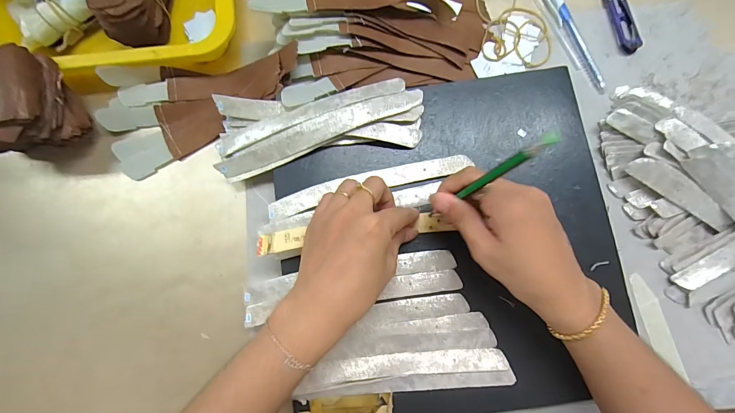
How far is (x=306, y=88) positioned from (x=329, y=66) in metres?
0.033

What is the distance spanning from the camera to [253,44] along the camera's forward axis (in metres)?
0.383

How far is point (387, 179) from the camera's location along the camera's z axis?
327 mm

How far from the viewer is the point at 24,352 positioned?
33.6 centimetres

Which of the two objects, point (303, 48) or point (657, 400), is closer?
point (657, 400)

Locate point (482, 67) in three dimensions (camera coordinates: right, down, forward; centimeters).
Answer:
(11.9, -14.3, 35.7)

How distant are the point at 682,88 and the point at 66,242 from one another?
653 millimetres

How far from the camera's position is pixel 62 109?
1.108 feet

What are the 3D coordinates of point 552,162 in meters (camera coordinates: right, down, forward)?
(0.175, -0.042, 0.328)

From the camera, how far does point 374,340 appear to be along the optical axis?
1.010 ft

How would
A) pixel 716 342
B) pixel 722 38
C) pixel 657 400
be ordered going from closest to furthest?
pixel 657 400, pixel 716 342, pixel 722 38

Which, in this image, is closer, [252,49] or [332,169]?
[332,169]

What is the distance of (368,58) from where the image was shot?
34.7 cm

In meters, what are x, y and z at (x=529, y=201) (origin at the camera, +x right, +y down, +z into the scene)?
(0.114, -0.004, 0.244)

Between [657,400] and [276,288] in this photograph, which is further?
[276,288]

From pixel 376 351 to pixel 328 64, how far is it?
10.83 inches

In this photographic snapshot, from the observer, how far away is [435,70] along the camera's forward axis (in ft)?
1.171

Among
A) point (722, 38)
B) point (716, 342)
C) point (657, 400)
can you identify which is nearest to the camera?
point (657, 400)

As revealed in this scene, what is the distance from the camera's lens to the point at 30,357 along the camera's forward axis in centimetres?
33.4

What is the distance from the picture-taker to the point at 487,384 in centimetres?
30.0

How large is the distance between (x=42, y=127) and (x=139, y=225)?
0.389ft

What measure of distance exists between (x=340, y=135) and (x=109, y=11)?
0.241 meters

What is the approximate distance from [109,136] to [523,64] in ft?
1.453
